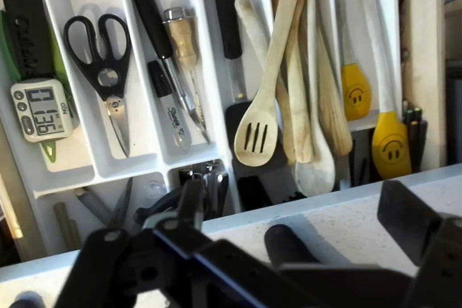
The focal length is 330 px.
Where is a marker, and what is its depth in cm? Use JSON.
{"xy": [170, 106], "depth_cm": 48.6}
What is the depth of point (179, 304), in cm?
10.9
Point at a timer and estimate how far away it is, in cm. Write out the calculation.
Position in the image: (42, 110)
Edge pixels: (34, 79), (50, 140)
Apparent span = sqrt((50 - 34)**2 + (140 - 79)**2) = 63 px
True span ~ 8.3 cm
Depth = focal length * true span / apparent span = 330 * 8.3 / 63 = 43.5 cm
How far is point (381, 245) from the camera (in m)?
0.429
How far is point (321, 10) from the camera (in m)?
0.477
